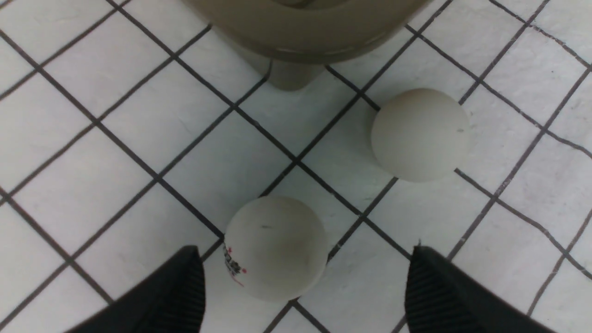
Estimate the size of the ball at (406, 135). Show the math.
Actual size ~ 4.0 cm
Edge pixels: (371, 135), (469, 135)
Size in the image = 469 - 371 = 98 px
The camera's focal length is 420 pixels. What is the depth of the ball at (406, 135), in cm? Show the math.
Distance from the camera = focal length * actual size / size in the image = 420 * 4.0 / 98 = 17.1 cm
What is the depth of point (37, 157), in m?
0.177
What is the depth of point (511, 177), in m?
0.202
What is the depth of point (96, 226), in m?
0.170
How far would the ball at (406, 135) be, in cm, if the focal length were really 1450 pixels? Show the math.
Distance from the camera = focal length * actual size / size in the image = 1450 * 4.0 / 98 = 59.2 cm
